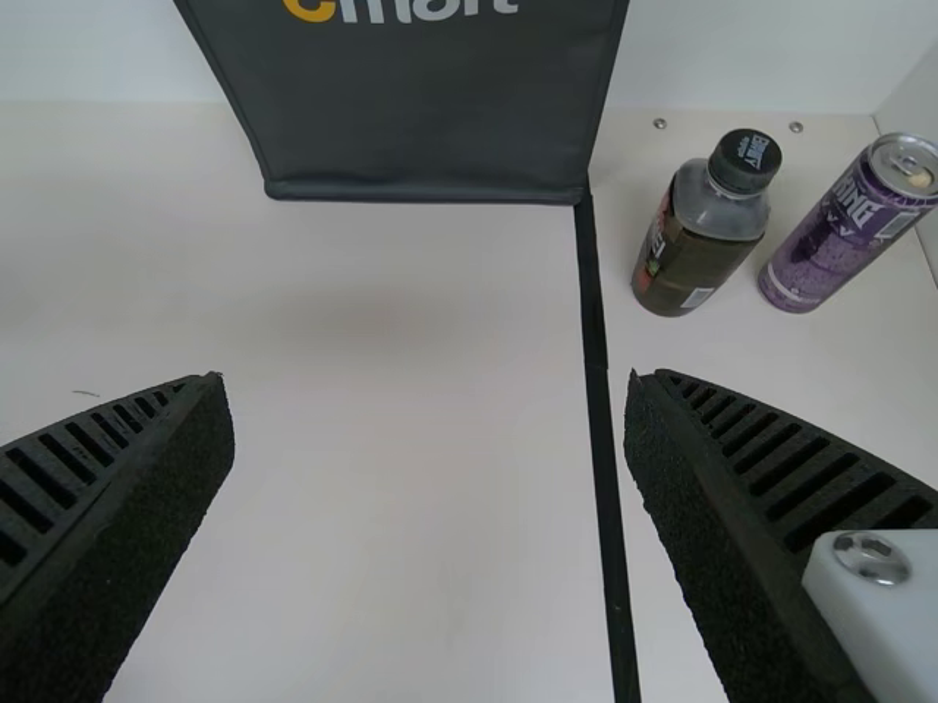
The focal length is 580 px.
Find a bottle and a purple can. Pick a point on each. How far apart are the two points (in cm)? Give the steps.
Bottle: at (704, 227), depth ≈ 38.6 cm
Purple can: at (853, 224), depth ≈ 39.5 cm
Offset across the image ≈ 10.9 cm
Depth offset = 39.5 - 38.6 = 0.9 cm
Distance = sqrt(offset across the image^2 + depth offset^2) = sqrt(10.9^2 + 0.9^2) = 10.9 cm
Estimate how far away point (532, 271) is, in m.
0.51
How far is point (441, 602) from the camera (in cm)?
39.6
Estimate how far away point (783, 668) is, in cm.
6.0
